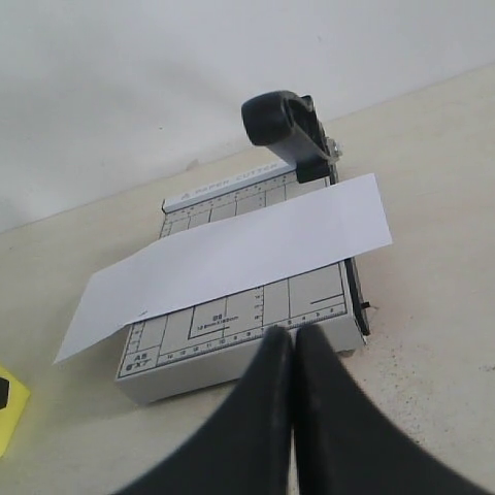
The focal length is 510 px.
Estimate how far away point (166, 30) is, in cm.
55.2
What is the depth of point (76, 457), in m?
0.370
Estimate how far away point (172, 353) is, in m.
0.361
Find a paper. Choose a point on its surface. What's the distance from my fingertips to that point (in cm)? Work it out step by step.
Where the fingertips would meet: pixel (293, 359), depth ≈ 12.0 cm
Paper: pixel (204, 263), depth ≈ 43.0 cm
Forward = object depth - fingertip depth = 43.0 - 12.0 = 31.0 cm
Right of the fingertips ≈ -7.6 cm
Down from the fingertips ≈ 0.1 cm
Total distance = sqrt(forward^2 + right^2 + down^2) = sqrt(31.0^2 + (-7.6)^2 + 0.1^2) = 31.9 cm
